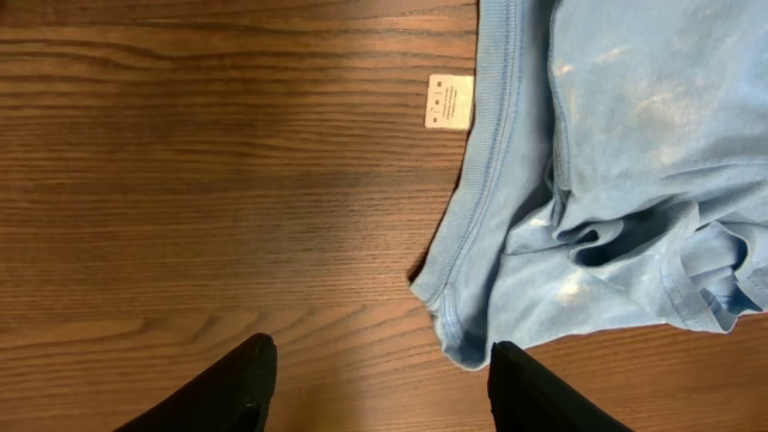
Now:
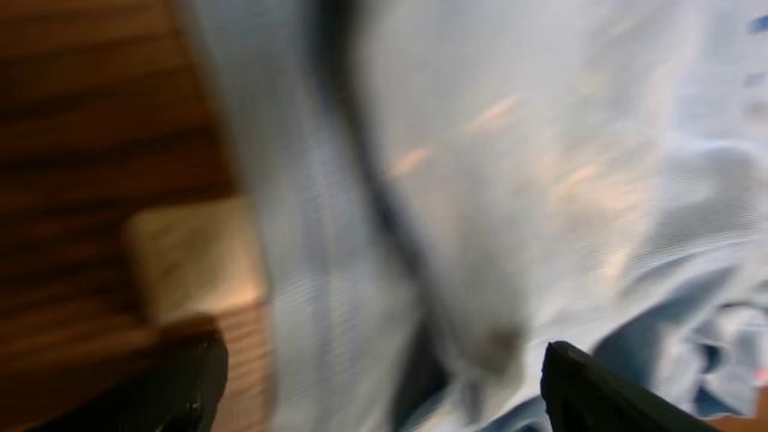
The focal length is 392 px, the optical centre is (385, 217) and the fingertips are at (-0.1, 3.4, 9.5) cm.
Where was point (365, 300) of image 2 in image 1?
[516, 145]
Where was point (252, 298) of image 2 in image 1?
[465, 128]
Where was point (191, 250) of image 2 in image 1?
[448, 97]
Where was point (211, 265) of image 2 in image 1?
[451, 106]
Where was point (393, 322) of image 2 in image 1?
[528, 163]
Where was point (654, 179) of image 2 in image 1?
[711, 110]
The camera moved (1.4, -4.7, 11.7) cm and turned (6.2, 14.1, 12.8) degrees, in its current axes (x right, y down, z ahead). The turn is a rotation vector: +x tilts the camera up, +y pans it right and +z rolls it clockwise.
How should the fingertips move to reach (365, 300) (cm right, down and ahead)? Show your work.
In image 1: (516, 145)
Lens distortion: small
Corrected for the turn = (516, 145) rotated by (-6.2, -14.1, -12.8) degrees = (401, 175)
Shift in y = 175 − 300 = -125 px
Pixels from centre = 175 − 217 = -42 px
Depth = (focal length × move down − pixels from centre × move ahead) / shift = (392 × (-4.7) − (-42) × 11.7) / (-125) = (-1842.4 − (-491.4)) / (-125) = -1351 / (-125) = 10.8 cm
Right of the camera = (x − centre x) × depth / focal length = (365 − 385) × 10.8 / 392 = -0.6 cm
Down from the camera = (y − centre y) × depth / focal length = (300 − 217) × 10.8 / 392 = 2.3 cm
Offset = (right, down, depth) − fingertips = (-0.6, 2.3, 10.8) − (-0.1, 3.4, 9.5) = (-0.5, -1.1, 1.3) cm
Would closing now pinch that exact spot? no
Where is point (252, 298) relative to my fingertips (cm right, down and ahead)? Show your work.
In image 1: (465, 128)
Lens distortion: small
Corrected for the turn = (465, 128) rotated by (-6.2, -14.1, -12.8) degrees = (351, 168)
Shift in y = 168 − 298 = -130 px
Pixels from centre = 168 − 217 = -49 px
Depth = (focal length × move down − pixels from centre × move ahead) / shift = (392 × (-4.7) − (-49) × 11.7) / (-130) = (-1842.4 − (-573.3)) / (-130) = -1269.1 / (-130) = 9.8 cm
Right of the camera = (x − centre x) × depth / focal length = (252 − 385) × 9.8 / 392 = -3.3 cm
Down from the camera = (y − centre y) × depth / focal length = (298 − 217) × 9.8 / 392 = 2.0 cm
Offset = (right, down, depth) − fingertips = (-3.3, 2.0, 9.8) − (-0.1, 3.4, 9.5) = (-3.2, -1.4, 0.3) cm
Would closing now pinch that exact spot? maybe
